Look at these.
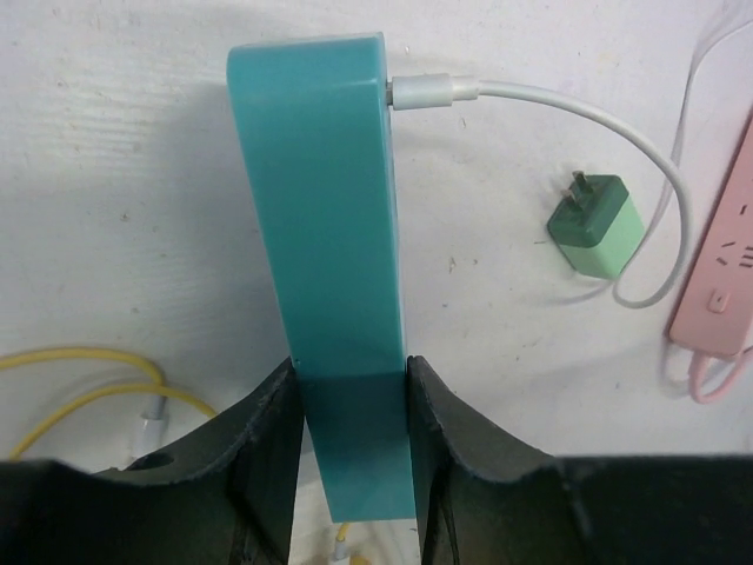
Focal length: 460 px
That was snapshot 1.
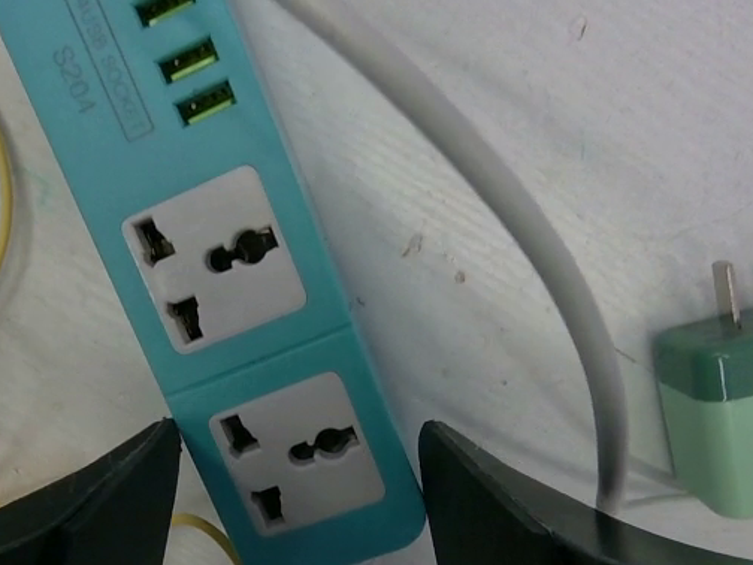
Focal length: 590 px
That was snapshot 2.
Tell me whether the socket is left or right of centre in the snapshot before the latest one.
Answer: right
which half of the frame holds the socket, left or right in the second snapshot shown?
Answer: left
